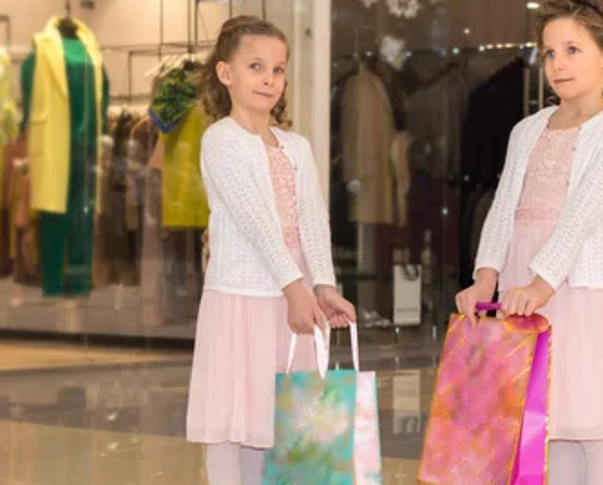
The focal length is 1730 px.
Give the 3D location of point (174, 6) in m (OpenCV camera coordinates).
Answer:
(-0.73, -1.36, 10.06)

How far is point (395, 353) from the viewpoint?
10490mm

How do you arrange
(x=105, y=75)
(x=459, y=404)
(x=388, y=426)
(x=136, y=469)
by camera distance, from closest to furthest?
(x=459, y=404)
(x=136, y=469)
(x=388, y=426)
(x=105, y=75)

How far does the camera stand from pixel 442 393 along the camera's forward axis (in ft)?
11.2

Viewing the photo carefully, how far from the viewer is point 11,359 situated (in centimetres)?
957

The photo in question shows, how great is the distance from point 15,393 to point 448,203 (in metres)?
4.23

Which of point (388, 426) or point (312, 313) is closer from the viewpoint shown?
point (312, 313)

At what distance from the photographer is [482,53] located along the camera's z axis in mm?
11507

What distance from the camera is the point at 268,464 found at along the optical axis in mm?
3474

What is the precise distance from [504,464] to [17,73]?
725 cm

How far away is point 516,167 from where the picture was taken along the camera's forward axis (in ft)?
11.7

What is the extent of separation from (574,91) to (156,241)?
698cm

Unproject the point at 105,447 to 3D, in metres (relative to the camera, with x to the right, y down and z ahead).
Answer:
(-0.67, 0.70, 5.96)

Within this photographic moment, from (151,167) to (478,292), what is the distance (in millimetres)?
6880

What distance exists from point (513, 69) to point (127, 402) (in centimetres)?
483

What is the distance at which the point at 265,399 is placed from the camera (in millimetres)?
3569

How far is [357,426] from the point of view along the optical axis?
11.2ft

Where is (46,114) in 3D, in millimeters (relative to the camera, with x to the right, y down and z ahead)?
(-1452, -727, 9961)

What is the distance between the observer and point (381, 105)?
430 inches

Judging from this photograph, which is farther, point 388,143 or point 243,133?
point 388,143

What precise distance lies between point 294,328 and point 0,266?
6.91m

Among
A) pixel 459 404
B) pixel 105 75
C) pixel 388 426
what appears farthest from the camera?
pixel 105 75

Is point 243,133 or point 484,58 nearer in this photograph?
point 243,133
